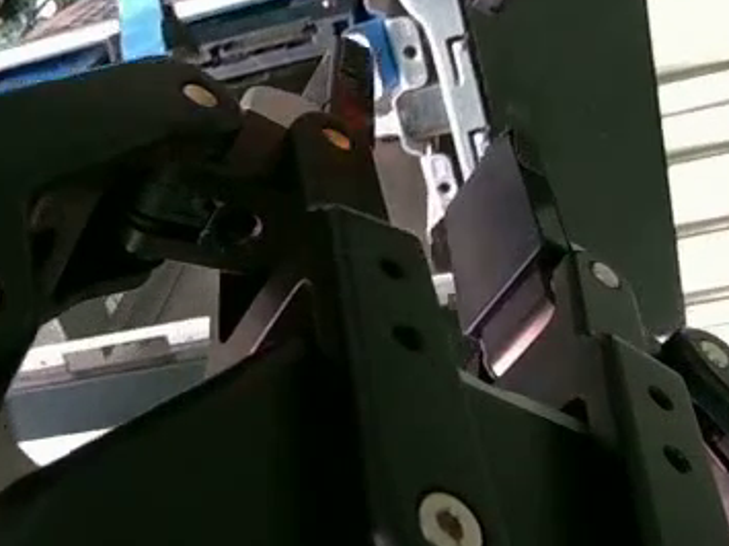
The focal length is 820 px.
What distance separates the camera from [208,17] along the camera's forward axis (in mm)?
194

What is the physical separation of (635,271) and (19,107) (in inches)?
5.84

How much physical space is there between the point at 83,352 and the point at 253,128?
0.138m

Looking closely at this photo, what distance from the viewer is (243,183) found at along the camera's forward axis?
0.104 meters

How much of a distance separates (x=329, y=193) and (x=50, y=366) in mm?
154

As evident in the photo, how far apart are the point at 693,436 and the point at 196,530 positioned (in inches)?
2.28

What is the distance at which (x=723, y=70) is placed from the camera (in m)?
0.341

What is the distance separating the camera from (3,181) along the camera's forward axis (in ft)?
0.258

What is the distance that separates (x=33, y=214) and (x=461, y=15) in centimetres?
11.3

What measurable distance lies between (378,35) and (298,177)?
3.41 inches

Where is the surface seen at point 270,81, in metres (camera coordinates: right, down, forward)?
(-0.023, -0.047, 0.195)

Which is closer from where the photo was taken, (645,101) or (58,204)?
(58,204)

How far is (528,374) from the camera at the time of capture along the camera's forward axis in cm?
11.7

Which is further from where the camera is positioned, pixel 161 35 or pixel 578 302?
pixel 161 35

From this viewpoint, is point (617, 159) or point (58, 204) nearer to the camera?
point (58, 204)

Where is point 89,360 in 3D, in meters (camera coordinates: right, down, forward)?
(-0.076, 0.024, 0.228)

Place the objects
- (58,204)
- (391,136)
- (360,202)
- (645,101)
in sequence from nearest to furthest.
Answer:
(58,204) → (360,202) → (645,101) → (391,136)

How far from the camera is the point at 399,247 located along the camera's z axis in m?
0.097

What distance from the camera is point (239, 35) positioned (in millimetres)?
193

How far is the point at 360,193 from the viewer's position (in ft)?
0.369

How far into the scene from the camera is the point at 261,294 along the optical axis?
0.350 feet

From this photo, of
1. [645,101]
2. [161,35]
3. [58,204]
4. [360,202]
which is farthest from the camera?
[645,101]

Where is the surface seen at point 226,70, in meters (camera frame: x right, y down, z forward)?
(-0.034, -0.049, 0.194)
